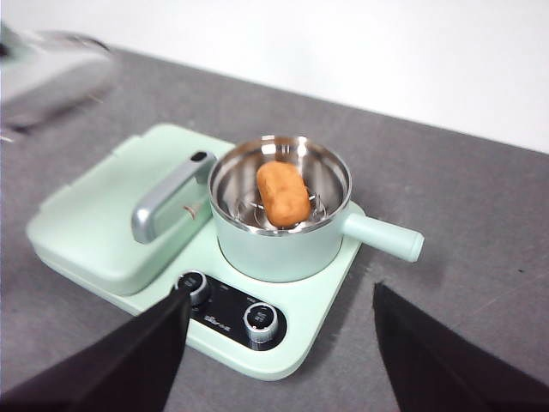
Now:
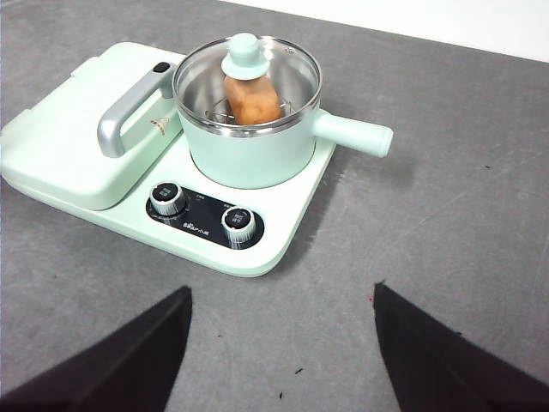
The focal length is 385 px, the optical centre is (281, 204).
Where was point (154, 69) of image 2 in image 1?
[191, 158]
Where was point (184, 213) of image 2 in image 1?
[206, 304]
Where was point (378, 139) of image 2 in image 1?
[408, 244]
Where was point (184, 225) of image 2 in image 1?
[206, 318]
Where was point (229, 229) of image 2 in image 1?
[250, 328]
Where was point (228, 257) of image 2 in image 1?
[248, 359]
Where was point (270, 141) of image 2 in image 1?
[298, 240]
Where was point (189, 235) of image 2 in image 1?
[209, 330]
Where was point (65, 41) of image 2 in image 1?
[110, 114]
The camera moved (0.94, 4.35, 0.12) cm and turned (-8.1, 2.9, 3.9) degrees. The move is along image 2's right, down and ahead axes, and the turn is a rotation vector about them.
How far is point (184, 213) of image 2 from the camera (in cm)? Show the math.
In image 1: (206, 304)
Lens distortion: small
With the camera's turn undone = (206, 304) rotated by (8.1, -2.9, -3.9) degrees = (193, 254)
Parallax in y = 254 − 213 = 41 px
Pixels from centre = 254 − 204 = 50 px
Depth = (focal length × move down − pixels from centre × move ahead) / parallax = (385 × 4.35 − 50 × 0.12) / 41 = (1674.75 − 6) / 41 = 1668.75 / 41 = 40.7 cm
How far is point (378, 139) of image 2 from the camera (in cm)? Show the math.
In image 1: (408, 244)
Lens distortion: small
With the camera's turn undone = (408, 244) rotated by (8.1, -2.9, -3.9) degrees = (387, 181)
Parallax in y = 181 − 139 = 42 px
Pixels from centre = 181 − 204 = -23 px
Depth = (focal length × move down − pixels from centre × move ahead) / parallax = (385 × 4.35 − (-23) × 0.12) / 42 = (1674.75 − (-2.76)) / 42 = 1677.51 / 42 = 39.9 cm
